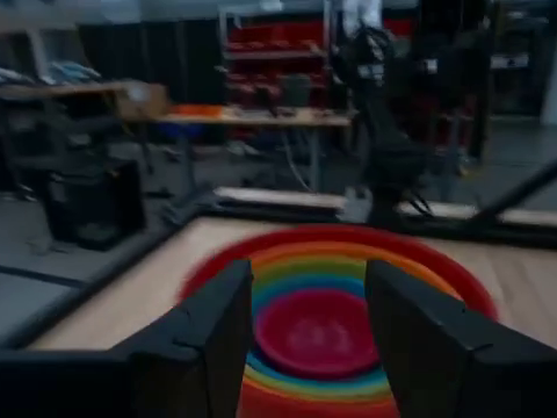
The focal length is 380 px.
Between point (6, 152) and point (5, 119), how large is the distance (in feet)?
0.97

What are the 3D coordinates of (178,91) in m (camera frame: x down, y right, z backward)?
(-1.449, -1.234, -4.636)

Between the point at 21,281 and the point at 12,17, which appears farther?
the point at 12,17

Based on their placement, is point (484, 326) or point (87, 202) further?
point (87, 202)

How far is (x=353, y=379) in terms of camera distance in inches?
10.66

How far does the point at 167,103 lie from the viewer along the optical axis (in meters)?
3.30

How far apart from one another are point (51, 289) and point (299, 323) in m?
2.21

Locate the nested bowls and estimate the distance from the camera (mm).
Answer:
(332,319), 367 mm

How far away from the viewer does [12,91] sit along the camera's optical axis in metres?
3.23

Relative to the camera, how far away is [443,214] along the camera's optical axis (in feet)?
2.34

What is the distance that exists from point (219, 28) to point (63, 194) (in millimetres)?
2730

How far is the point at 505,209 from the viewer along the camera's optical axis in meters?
0.63

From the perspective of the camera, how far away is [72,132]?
3.42 meters

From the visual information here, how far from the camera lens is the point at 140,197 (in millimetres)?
2957

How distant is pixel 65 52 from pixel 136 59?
895 millimetres

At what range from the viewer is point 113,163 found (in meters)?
2.83

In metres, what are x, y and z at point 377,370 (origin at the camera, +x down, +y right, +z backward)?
(0.125, 0.077, -0.288)

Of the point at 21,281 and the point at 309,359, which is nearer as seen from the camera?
the point at 309,359
